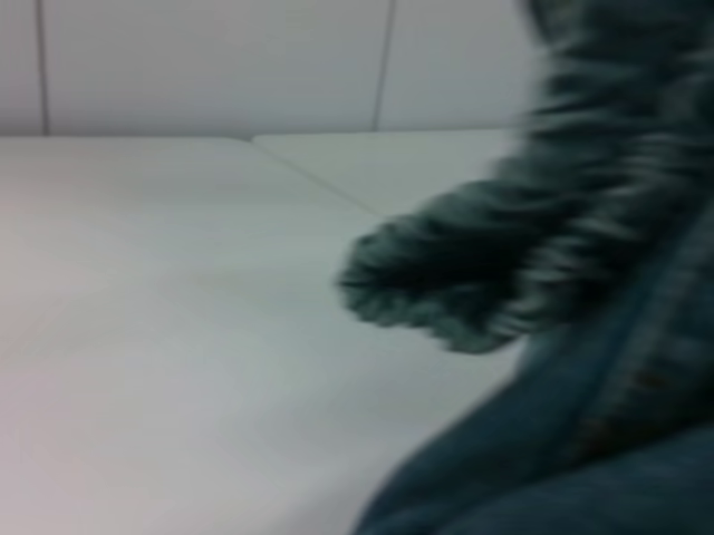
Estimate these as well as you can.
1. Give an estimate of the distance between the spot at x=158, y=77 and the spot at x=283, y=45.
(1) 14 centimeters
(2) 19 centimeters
1
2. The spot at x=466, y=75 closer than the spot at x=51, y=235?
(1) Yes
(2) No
2
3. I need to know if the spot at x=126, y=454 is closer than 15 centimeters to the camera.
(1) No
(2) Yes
1
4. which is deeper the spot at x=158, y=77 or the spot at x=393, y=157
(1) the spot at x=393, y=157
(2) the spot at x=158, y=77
1
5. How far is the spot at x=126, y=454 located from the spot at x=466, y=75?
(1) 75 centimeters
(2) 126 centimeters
1
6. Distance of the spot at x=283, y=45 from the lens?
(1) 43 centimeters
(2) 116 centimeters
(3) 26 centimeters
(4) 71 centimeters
4
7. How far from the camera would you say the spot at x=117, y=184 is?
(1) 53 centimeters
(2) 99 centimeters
1
